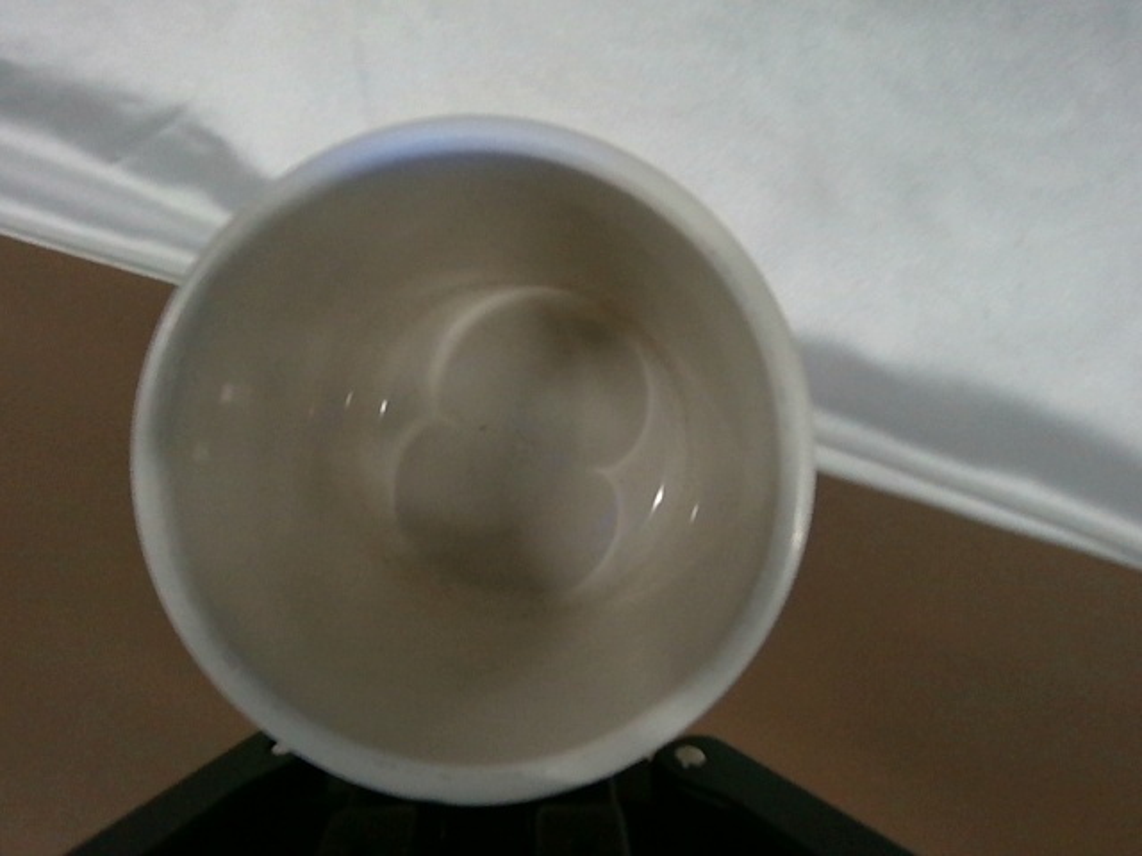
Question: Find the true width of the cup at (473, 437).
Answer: approx. 91 mm

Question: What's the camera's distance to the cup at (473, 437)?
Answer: approx. 175 mm

